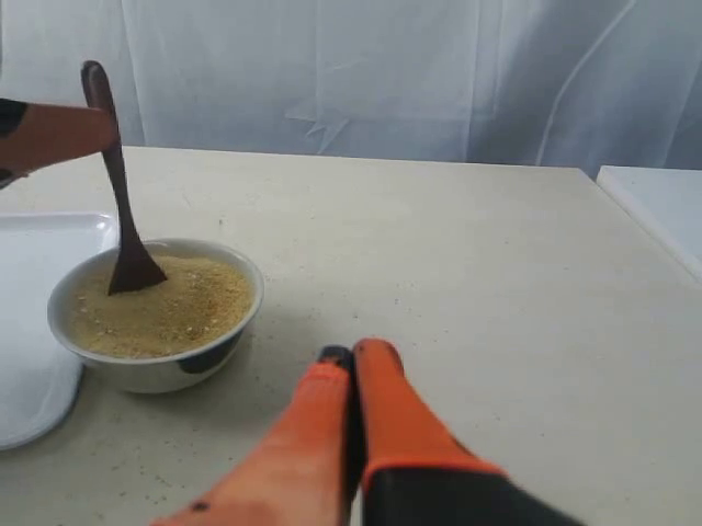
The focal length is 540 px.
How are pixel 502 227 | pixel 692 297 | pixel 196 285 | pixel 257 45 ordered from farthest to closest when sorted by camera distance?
pixel 257 45, pixel 502 227, pixel 692 297, pixel 196 285

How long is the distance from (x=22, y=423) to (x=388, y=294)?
26.5 centimetres

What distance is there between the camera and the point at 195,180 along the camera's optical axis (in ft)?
1.928

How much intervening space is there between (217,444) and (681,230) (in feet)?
1.664

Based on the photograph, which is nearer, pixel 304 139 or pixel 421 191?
pixel 421 191

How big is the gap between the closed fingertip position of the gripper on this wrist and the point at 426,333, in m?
0.299

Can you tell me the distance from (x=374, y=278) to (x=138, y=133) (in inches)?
17.36

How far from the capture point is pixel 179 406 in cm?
33.4

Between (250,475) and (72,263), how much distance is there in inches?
16.78

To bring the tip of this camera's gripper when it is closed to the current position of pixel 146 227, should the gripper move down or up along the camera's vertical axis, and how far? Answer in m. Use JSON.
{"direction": "up", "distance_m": 0.046}

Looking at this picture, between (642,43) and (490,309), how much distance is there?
18.24 inches

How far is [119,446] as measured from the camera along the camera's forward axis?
30.8 centimetres

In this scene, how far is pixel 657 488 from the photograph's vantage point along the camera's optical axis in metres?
0.325

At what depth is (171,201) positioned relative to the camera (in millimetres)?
547

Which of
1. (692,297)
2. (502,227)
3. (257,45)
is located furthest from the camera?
(257,45)

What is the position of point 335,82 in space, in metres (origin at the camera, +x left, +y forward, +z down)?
(0.019, 0.698, -0.204)

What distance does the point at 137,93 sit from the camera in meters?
0.698

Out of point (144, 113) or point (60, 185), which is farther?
point (144, 113)

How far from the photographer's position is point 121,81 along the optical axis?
2.261 ft

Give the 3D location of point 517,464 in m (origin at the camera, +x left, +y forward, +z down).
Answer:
(-0.101, 0.328, 0.134)

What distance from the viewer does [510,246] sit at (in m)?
0.531

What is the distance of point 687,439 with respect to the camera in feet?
1.170

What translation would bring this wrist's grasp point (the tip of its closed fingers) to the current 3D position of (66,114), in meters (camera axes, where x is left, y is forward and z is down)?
(0.125, 0.117, -0.089)

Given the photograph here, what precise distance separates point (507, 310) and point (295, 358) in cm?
18.2

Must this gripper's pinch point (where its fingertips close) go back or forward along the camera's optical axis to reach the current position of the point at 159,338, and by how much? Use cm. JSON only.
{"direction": "forward", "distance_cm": 21.1}

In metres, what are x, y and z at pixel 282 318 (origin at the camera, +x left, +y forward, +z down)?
(0.051, 0.408, 0.058)

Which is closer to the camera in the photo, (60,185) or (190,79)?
(60,185)
